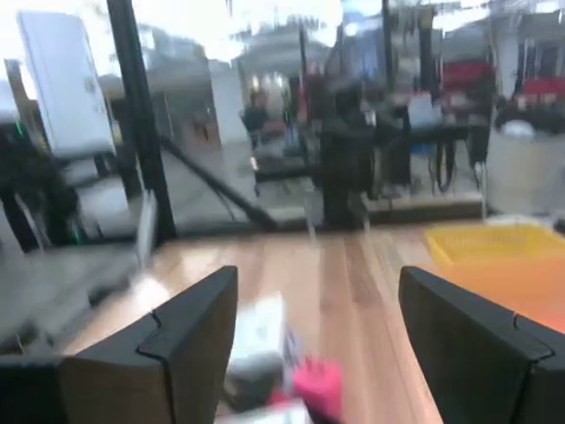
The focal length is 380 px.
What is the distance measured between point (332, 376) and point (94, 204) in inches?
29.87

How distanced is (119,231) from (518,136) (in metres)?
0.783

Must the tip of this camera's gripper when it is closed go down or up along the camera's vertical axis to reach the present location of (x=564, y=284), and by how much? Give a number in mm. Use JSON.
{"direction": "down", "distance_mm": 64}

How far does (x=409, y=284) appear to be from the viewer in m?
0.101

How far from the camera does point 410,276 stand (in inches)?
3.95

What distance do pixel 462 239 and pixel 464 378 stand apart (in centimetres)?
50.9

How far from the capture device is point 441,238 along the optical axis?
538mm

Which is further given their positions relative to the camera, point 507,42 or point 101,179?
point 507,42

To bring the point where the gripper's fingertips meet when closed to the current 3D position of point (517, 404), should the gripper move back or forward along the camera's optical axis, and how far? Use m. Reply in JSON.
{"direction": "back", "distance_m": 0.048}

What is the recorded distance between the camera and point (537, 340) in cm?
6.4

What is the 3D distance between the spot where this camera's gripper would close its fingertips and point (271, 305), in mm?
345

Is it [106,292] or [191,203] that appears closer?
[106,292]

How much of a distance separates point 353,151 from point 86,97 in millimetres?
4357

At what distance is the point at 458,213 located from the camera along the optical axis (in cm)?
75.4

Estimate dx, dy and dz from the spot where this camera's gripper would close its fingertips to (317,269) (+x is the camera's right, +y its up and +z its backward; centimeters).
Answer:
(4.3, -7.0, -49.1)

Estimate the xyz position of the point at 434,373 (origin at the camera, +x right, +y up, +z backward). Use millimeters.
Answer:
(35, -37, -87)

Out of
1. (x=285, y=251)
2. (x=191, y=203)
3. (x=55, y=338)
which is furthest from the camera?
(x=191, y=203)

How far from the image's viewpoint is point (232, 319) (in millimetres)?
98

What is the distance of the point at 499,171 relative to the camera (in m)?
0.611

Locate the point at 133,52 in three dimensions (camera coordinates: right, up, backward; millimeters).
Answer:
(-270, 289, -696)

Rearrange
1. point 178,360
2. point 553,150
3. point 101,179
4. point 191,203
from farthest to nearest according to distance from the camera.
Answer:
point 101,179
point 191,203
point 553,150
point 178,360

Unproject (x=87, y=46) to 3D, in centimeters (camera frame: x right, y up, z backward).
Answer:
(-208.7, 177.1, -411.3)

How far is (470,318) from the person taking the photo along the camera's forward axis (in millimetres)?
73

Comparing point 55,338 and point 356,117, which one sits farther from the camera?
point 356,117

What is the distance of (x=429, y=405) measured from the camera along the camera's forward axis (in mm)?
317

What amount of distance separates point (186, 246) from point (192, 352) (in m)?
0.719

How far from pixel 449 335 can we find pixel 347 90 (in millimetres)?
562
